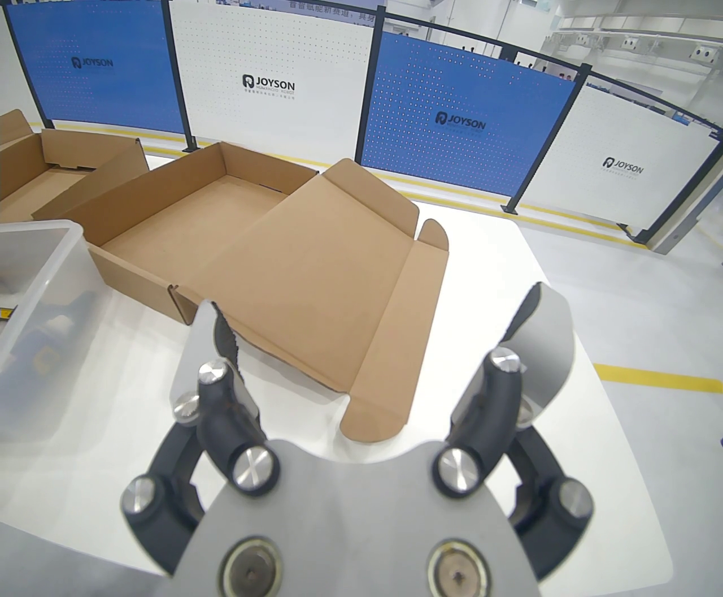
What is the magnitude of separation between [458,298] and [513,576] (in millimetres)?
386

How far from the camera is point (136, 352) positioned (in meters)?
0.28

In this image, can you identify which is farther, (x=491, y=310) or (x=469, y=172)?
(x=469, y=172)

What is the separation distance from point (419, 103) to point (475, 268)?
6.825ft

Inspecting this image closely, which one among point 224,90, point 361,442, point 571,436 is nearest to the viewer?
point 361,442

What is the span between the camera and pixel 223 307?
0.874 ft

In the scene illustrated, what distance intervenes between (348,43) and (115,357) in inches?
91.92

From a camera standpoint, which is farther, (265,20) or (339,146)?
(339,146)

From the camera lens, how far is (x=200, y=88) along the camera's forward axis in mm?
2051

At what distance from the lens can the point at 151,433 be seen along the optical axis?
0.23 meters

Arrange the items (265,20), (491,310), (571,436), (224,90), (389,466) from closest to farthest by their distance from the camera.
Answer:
(389,466) < (571,436) < (491,310) < (265,20) < (224,90)

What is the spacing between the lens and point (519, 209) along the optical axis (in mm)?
2502

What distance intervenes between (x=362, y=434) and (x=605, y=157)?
117.07 inches

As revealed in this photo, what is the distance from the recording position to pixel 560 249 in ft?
6.98

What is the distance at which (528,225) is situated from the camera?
2313 mm

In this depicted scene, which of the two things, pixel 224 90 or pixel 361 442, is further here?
pixel 224 90

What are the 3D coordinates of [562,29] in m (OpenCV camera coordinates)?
(1.823, -2.330, 2.193)

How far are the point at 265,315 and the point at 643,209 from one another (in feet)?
11.48

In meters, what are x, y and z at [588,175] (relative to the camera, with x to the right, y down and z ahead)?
(1.962, -0.961, 2.214)

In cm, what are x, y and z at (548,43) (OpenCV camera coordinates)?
(167.0, -216.3, 219.6)

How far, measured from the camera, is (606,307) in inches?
67.37

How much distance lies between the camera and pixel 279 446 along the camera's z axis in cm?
6.2

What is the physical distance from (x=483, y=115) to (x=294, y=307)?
2402 millimetres
